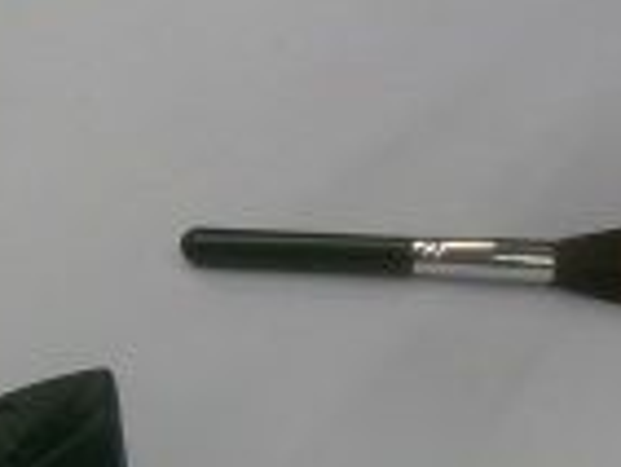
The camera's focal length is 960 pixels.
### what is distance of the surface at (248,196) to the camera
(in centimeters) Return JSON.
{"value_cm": 34.8}

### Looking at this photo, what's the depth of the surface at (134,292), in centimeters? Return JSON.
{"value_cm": 30.8}

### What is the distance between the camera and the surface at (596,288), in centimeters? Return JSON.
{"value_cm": 29.8}

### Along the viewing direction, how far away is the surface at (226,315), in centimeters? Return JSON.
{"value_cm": 29.8}

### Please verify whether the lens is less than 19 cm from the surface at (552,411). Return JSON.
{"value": false}

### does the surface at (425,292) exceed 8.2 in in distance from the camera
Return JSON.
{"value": true}

